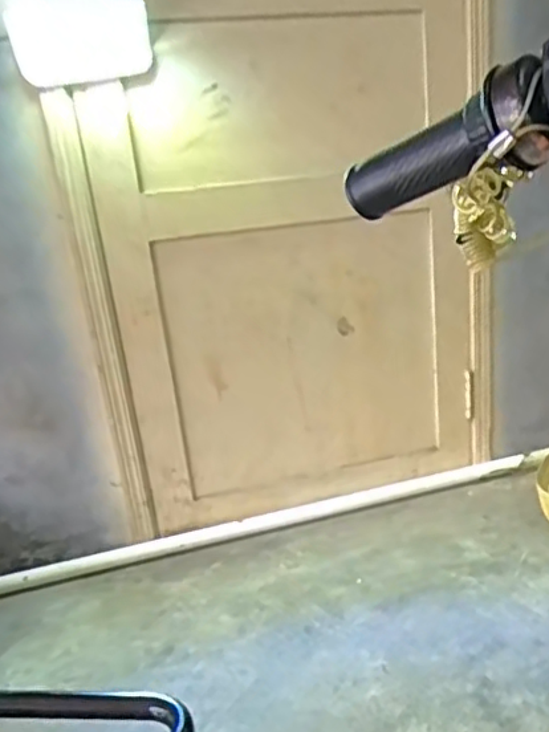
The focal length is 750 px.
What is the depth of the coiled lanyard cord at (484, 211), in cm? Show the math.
Opposite edges: (491, 165), (475, 272)
Physical size: about 7.2 cm
Apparent size = sqrt((491 - 475)^2 + (272 - 165)^2) = 108 px
Distance = focal length * physical size / apparent size = 750 * 7.2 / 108 = 50.0 cm
